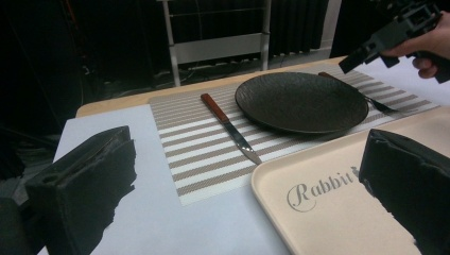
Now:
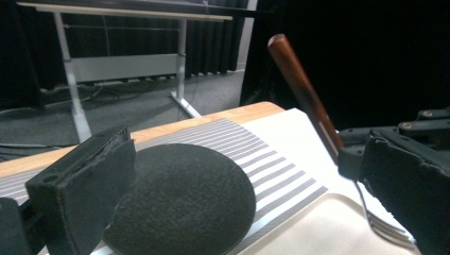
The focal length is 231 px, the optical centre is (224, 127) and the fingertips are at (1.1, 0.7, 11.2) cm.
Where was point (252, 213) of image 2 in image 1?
[365, 113]
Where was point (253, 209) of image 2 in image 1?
[366, 111]
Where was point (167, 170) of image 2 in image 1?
[283, 89]
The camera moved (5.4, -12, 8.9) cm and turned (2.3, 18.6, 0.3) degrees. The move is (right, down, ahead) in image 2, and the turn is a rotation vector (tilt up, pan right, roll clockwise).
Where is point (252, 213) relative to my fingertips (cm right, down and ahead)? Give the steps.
Match in image 1: (365, 113)
Lens distortion: small
Without the rotation = (365, 113) rotated by (-2.3, -18.6, -0.3) degrees = (276, 123)
Shift in y = 123 - 213 = -90 px
Pixels from centre = 123 - 127 = -4 px
Depth = (focal length · move down - pixels from centre · move ahead) / shift = (231 · (-12) - (-4) · 8.9) / (-90) = (-2772 - (-35.6)) / (-90) = -2736.4 / (-90) = 30.4 cm
Right of the camera = (x - centre x) · depth / focal length = (252 - 224) · 30.4 / 231 = 3.7 cm
Down from the camera = (y - centre y) · depth / focal length = (213 - 127) · 30.4 / 231 = 11.3 cm
Offset = (right, down, depth) - fingertips = (3.7, 11.3, 30.4) - (1.1, 0.7, 11.2) = (2.6, 10.6, 19.2) cm
Would closing now pinch that exact spot? no
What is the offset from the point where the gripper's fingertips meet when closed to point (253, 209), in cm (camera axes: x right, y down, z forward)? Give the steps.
Match in image 1: (366, 111)
Lens distortion: small
Without the rotation = (366, 111) rotated by (-2.3, -18.6, -0.3) degrees = (277, 121)
Shift in y = 121 - 209 = -88 px
Pixels from centre = 121 - 127 = -6 px
Depth = (focal length · move down - pixels from centre · move ahead) / shift = (231 · (-12) - (-6) · 8.9) / (-88) = (-2772 - (-53.4)) / (-88) = -2718.6 / (-88) = 30.9 cm
Right of the camera = (x - centre x) · depth / focal length = (253 - 224) · 30.9 / 231 = 3.9 cm
Down from the camera = (y - centre y) · depth / focal length = (209 - 127) · 30.9 / 231 = 11.0 cm
Offset = (right, down, depth) - fingertips = (3.9, 11.0, 30.9) - (1.1, 0.7, 11.2) = (2.8, 10.3, 19.7) cm
Would closing now pinch that exact spot? no
